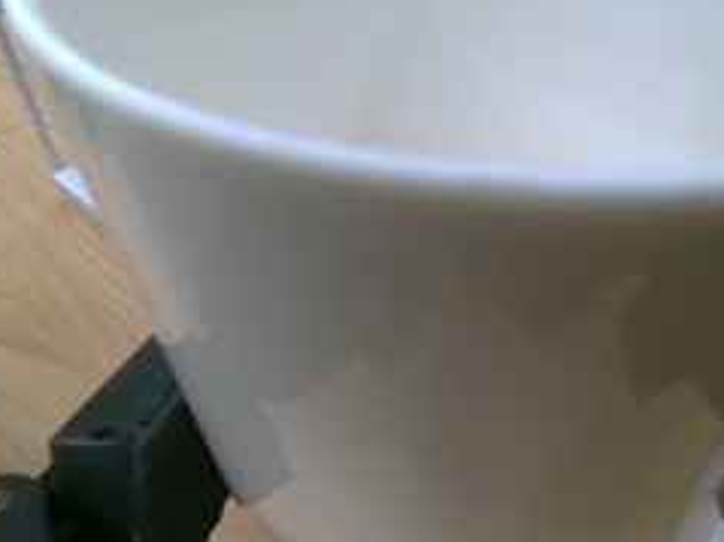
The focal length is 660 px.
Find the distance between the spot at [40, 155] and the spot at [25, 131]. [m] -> Around 0.029 metres
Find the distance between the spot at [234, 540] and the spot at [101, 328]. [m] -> Around 0.110 metres
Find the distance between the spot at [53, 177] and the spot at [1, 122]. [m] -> Around 0.071 metres
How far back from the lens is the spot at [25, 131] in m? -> Around 0.377 metres
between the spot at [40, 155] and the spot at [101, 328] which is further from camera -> The spot at [40, 155]
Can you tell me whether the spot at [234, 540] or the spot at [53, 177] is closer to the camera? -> The spot at [234, 540]
